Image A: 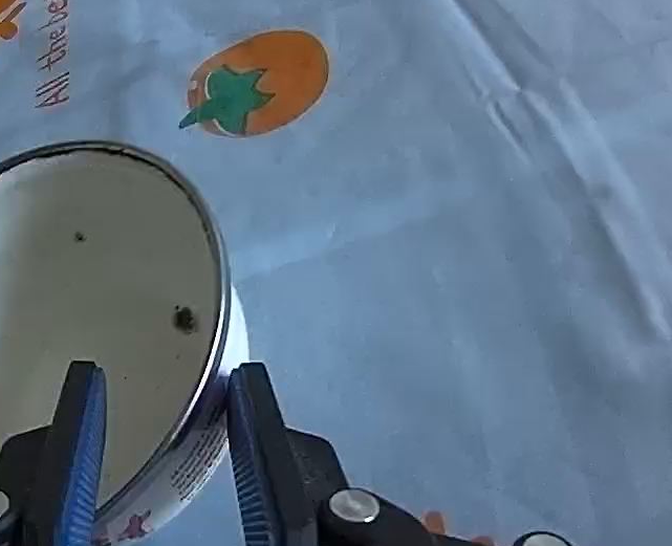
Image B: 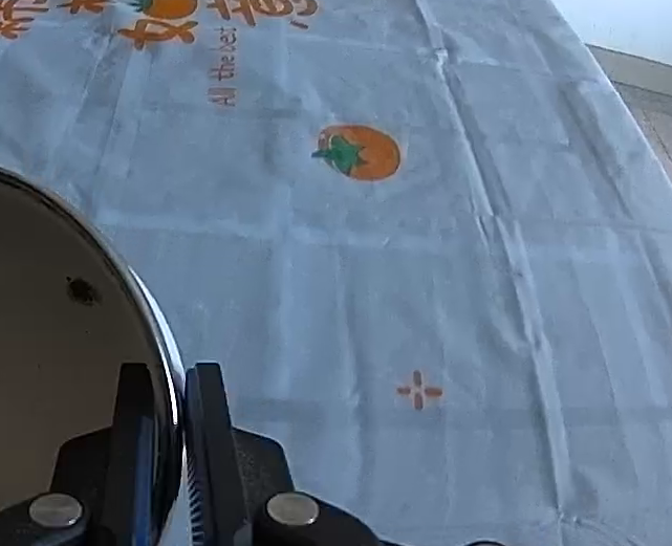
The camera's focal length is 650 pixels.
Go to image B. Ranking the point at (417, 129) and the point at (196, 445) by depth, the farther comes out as the point at (417, 129).
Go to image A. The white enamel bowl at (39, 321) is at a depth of 160 millimetres.
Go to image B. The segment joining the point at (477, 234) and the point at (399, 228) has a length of 48 millimetres.
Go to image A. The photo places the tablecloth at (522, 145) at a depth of 180 millimetres.
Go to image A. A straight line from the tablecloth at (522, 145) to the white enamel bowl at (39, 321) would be 144 millimetres long.
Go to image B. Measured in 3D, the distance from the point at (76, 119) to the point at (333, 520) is 357 millimetres.
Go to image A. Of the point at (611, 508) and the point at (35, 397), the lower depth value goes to the point at (611, 508).
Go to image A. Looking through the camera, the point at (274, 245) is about 182 millimetres away.
